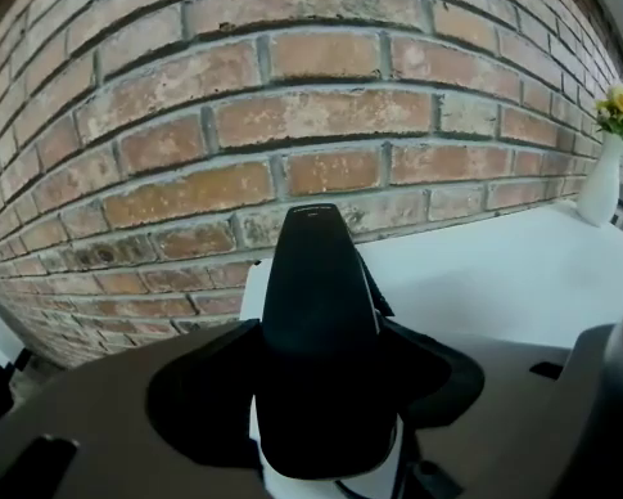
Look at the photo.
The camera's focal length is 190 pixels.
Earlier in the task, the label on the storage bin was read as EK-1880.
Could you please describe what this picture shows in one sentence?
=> A long black object stands out in the middle of the view, in front of a brick wall and a white surface, with a white vase of flowers at the right edge.
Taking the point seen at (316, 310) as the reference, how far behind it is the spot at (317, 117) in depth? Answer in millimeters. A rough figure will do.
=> Looks like 59 mm.
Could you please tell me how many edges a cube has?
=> Twelve edges
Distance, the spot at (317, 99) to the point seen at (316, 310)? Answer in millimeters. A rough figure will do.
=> They're about 178 mm apart.
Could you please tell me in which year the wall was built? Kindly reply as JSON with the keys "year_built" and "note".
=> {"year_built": null, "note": "I'm sorry, the photo does not show when the wall was built."}
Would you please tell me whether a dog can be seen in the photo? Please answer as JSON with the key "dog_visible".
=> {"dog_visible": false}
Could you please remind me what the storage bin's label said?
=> The storage bin's label said EK-1880.
